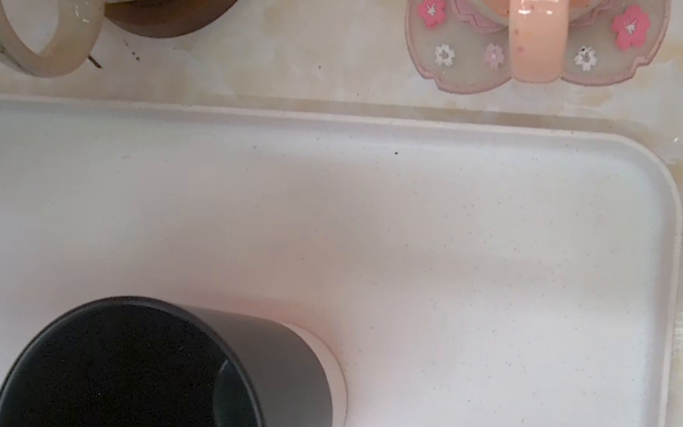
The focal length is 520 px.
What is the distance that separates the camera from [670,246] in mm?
195

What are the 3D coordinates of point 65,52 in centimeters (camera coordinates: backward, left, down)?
(-25.8, 11.3, -6.1)

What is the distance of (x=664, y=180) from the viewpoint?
0.650 feet

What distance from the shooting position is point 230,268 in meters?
0.266

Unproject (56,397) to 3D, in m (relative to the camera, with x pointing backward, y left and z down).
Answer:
(-0.178, 0.088, 0.055)

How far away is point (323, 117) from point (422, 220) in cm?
6.3

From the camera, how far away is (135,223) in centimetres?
28.6

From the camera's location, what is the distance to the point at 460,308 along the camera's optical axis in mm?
227

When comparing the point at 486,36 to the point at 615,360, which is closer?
the point at 615,360

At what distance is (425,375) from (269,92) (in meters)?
0.150

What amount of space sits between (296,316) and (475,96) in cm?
12.8

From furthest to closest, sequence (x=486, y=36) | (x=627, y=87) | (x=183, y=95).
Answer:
(x=183, y=95)
(x=486, y=36)
(x=627, y=87)

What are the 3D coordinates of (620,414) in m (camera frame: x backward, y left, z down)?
(-0.198, -0.120, 0.080)

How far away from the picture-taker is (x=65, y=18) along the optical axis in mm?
263

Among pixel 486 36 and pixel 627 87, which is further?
pixel 486 36

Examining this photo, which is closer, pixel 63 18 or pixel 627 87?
pixel 627 87

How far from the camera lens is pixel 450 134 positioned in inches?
9.22

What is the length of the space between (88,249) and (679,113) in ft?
0.952

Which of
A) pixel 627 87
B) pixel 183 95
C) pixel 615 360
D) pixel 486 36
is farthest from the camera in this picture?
pixel 183 95

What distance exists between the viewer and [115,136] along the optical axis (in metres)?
0.296

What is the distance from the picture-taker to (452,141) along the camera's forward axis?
0.238 metres

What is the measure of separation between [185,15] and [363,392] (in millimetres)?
191

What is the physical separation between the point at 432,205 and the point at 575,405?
0.346 feet
